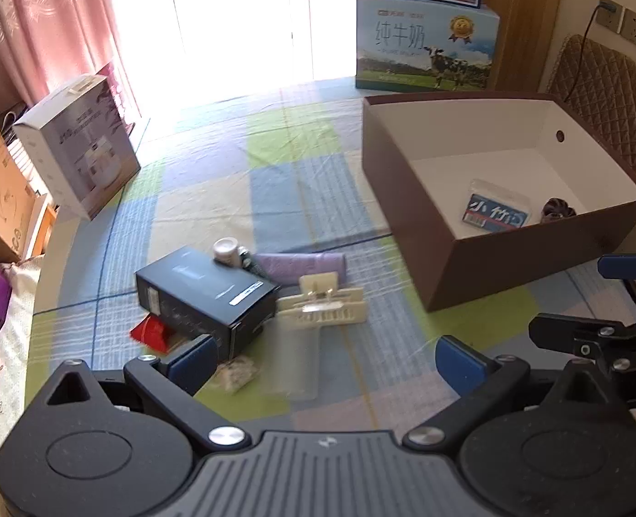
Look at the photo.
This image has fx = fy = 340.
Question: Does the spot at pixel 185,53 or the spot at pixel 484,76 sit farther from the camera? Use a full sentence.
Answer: For the spot at pixel 185,53 versus the spot at pixel 484,76, the deeper object is the spot at pixel 185,53.

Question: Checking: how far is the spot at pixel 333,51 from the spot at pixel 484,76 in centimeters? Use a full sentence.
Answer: As the crow flies, the spot at pixel 333,51 to the spot at pixel 484,76 is 128 cm.

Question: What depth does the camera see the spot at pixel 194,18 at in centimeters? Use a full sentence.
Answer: The camera's distance to the spot at pixel 194,18 comes out to 126 cm.

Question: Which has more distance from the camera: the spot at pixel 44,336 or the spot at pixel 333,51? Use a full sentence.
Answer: In this photo, of the spot at pixel 333,51 and the spot at pixel 44,336, the more distant one is the spot at pixel 333,51.

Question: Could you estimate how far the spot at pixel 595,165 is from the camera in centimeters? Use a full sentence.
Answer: The distance from the camera to the spot at pixel 595,165 is 38 cm.

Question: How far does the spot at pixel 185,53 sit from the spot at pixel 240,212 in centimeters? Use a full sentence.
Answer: The estimated distance from the spot at pixel 185,53 to the spot at pixel 240,212 is 144 cm.

